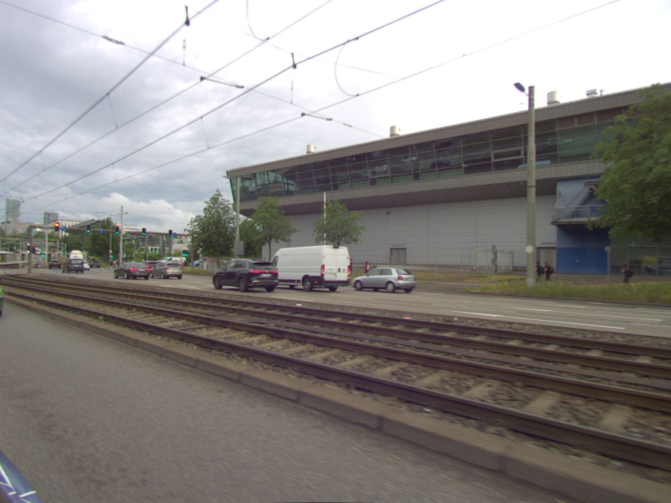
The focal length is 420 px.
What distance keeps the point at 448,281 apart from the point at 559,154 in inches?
634

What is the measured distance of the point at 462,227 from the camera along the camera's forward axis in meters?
49.2

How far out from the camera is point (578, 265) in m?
38.8

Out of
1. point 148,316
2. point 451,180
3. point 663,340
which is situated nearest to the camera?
point 663,340

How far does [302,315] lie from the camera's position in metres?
12.2

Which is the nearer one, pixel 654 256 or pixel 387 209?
pixel 654 256

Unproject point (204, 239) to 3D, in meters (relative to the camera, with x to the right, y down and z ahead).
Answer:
(-15.88, -1.47, 50.45)

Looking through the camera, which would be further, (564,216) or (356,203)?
(356,203)

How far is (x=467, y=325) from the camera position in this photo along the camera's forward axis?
9501 millimetres

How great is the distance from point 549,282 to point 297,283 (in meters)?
14.7

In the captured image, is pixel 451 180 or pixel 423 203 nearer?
pixel 451 180

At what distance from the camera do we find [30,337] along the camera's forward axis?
25.8 feet

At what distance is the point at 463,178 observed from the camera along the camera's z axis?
4479cm

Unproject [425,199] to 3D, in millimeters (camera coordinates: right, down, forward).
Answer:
(10610, -5993, 49506)

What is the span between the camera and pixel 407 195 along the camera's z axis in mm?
49692

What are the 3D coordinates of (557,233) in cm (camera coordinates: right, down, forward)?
(2092, -164, 3991)

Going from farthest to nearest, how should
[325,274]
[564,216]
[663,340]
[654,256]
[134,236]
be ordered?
[134,236], [564,216], [654,256], [325,274], [663,340]

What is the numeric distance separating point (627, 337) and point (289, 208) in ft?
181

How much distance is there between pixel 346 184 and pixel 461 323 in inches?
1809

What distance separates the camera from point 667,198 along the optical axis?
762 inches

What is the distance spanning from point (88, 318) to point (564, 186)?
4088 centimetres

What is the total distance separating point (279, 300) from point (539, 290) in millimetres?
14573

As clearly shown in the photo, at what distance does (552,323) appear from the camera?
10.4 metres
